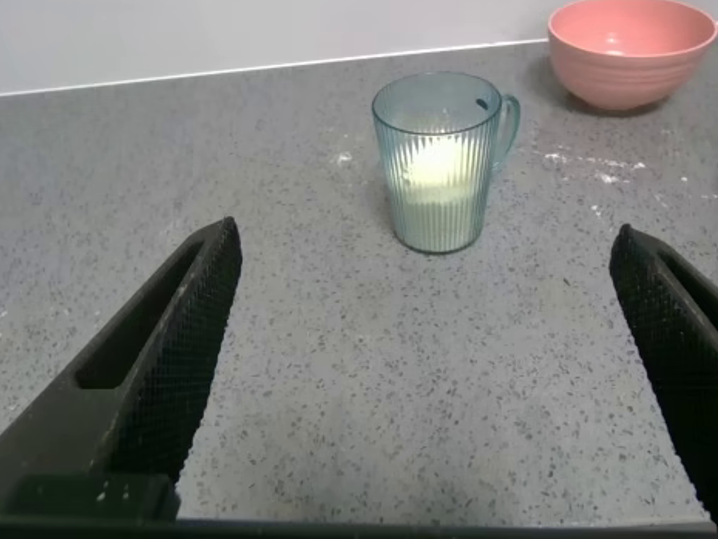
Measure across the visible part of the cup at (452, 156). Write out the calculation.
True size ~ 12.4 cm
Edges: (437, 73), (469, 244)
Apparent size = sqrt((469 - 437)**2 + (244 - 73)**2) = 174 px
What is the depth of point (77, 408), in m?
0.072
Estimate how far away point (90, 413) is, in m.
0.072
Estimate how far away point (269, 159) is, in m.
0.487
